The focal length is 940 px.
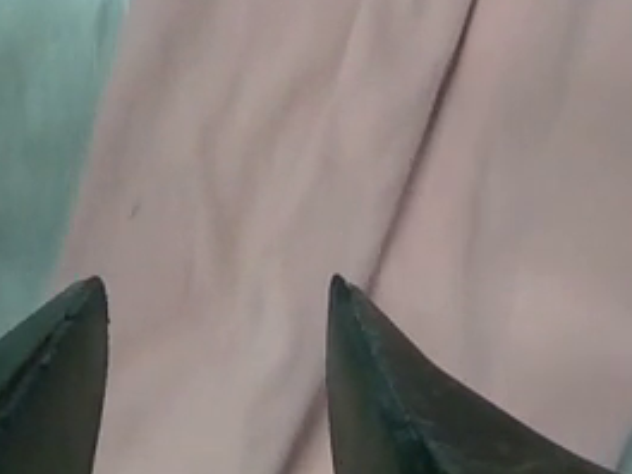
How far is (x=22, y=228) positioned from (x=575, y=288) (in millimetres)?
187

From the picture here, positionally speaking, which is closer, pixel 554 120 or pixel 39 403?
pixel 39 403

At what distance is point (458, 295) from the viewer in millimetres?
292

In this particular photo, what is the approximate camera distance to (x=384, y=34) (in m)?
0.29

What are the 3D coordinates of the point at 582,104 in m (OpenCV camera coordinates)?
(0.077, -0.039, 0.277)

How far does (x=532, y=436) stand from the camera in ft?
0.30

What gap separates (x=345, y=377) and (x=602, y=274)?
0.18 m

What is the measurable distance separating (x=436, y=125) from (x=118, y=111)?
10.8 cm

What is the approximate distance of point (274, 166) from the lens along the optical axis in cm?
30.2

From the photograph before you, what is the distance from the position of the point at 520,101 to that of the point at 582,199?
0.03 m

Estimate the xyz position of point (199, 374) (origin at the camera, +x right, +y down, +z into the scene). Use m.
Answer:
(-0.039, 0.046, 0.316)

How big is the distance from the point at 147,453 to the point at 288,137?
120 millimetres

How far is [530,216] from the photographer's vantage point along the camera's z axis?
28.4cm

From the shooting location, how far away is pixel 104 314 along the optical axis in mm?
144

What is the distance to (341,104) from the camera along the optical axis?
29.3 centimetres

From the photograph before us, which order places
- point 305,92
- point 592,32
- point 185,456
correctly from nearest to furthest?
point 592,32 < point 305,92 < point 185,456

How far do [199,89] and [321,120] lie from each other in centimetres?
4.3

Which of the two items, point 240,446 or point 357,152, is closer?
point 357,152

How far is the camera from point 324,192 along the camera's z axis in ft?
0.98

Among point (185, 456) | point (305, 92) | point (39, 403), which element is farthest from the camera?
point (185, 456)

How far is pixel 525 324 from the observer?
289 mm

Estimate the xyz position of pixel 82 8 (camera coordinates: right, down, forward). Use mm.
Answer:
(-80, -79, 316)

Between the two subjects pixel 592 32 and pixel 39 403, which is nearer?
pixel 39 403
